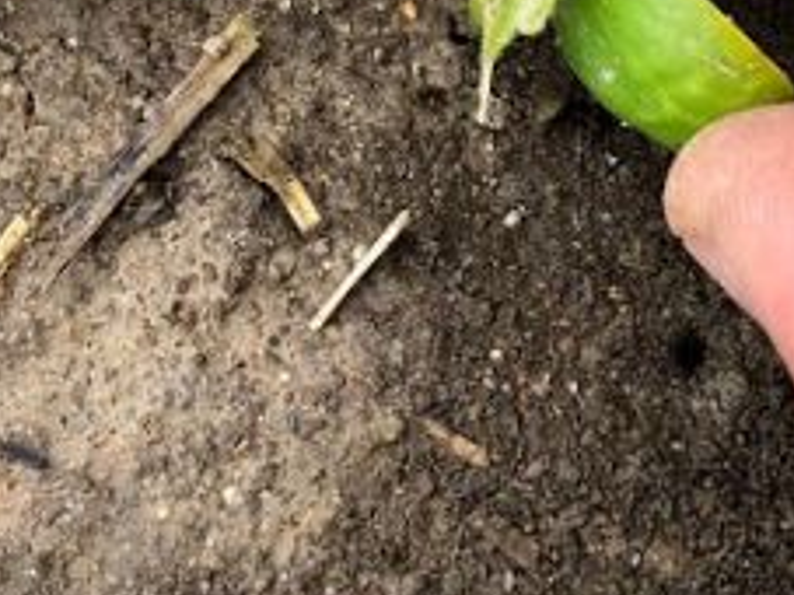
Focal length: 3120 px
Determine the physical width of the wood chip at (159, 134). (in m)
0.002 meters.

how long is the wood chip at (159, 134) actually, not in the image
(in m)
0.018 meters.

